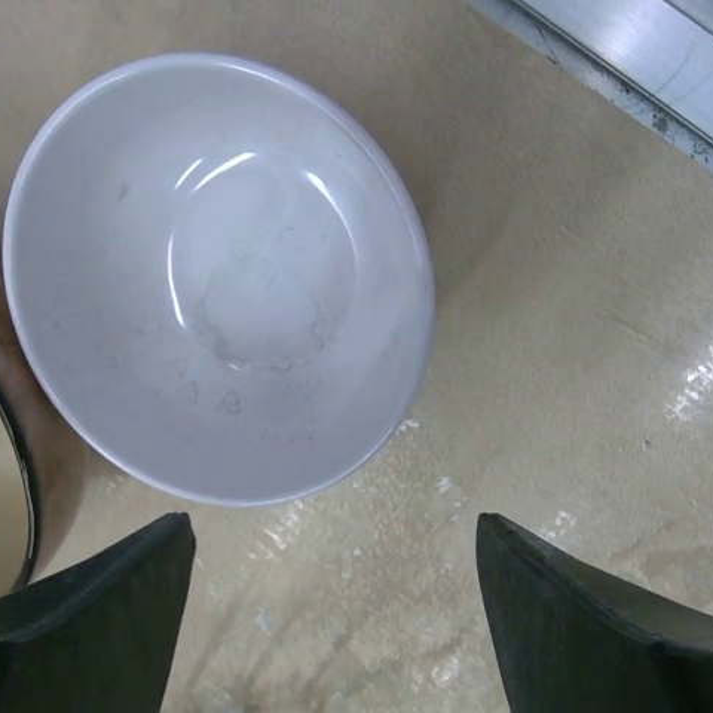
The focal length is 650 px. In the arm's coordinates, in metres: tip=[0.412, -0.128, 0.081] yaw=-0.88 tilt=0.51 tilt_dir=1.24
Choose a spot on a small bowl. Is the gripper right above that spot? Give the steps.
Small bowl: at (217, 259)
Spot straight below the gripper: (348, 490)
Error right in the picture: about -0.052 m
Error up in the picture: about 0.050 m
Picture right, in the arm's axes = (cos(yaw), sin(yaw)) = (cos(-0.88), sin(-0.88)) = (0.637, -0.771)
Picture up, in the arm's axes = (-sin(yaw), cos(yaw)) = (0.771, 0.637)
Move = error right * picture right + error up * picture up = -0.052 * (0.637, -0.771) + 0.050 * (0.771, 0.637) = (0.005, 0.072) m
New position = tip + move = (0.412, -0.128) + (0.005, 0.072) = (0.417, -0.056) m
Distance to move = sqrt(0.005^2 + 0.072^2) = 0.072 m
Lined up (within 0.02 m)? 0.072 >= 0.02, so no
